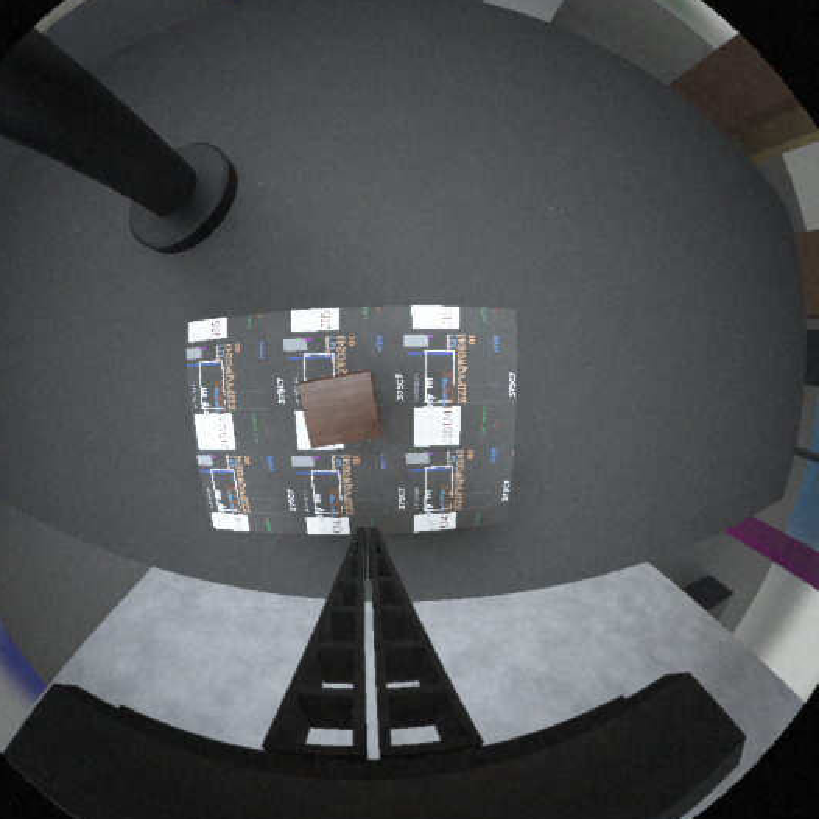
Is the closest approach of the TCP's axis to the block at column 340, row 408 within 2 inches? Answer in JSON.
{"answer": false}
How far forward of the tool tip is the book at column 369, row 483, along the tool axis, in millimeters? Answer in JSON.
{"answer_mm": 41}
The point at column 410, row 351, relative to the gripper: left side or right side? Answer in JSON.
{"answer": "right"}
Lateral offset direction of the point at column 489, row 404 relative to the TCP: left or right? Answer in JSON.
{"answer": "right"}
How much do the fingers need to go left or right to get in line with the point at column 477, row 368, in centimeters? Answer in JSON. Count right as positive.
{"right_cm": 6.5}
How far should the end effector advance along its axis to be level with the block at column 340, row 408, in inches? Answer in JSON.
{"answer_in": 0.9}
